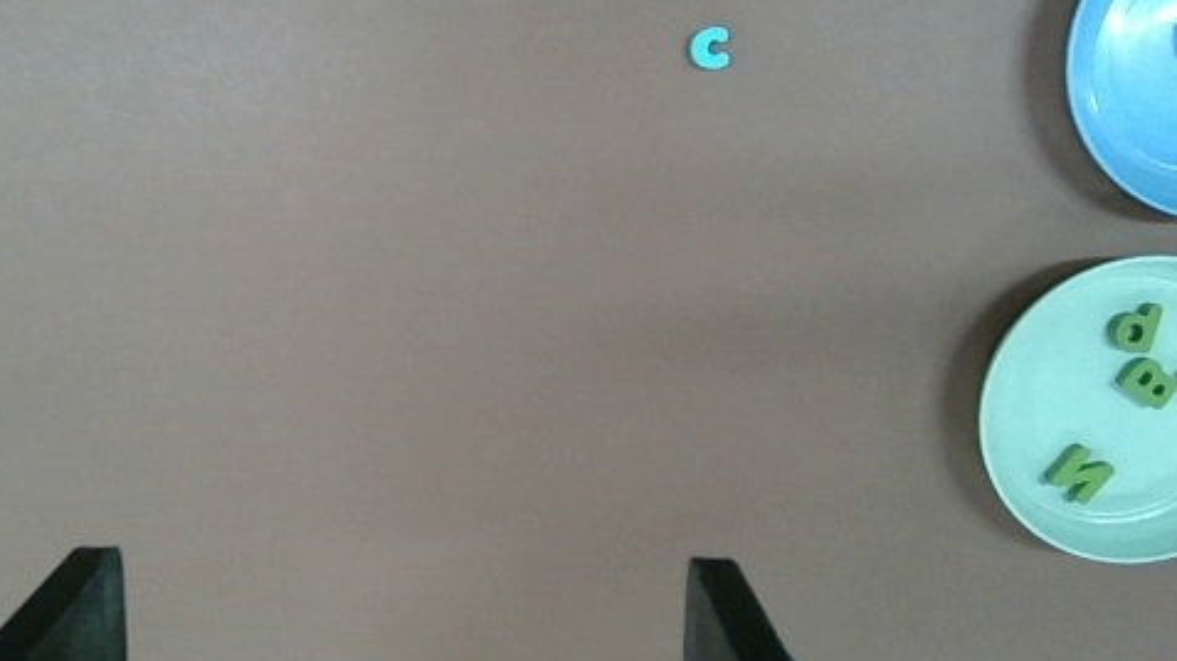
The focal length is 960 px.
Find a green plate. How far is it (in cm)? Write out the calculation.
Pixel: (1175, 492)
Opposite edges: (1114, 262), (1114, 561)
Span in the image = 561 - 262 = 299 px
Real span ≈ 19.4 cm
Distance = focal length · real span / span in the image = 960 · 19.4 / 299 = 62.3 cm
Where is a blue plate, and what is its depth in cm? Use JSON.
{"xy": [1158, 48], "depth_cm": 57.2}
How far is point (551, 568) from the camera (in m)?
0.64
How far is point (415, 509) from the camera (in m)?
0.64
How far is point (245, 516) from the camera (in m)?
0.64
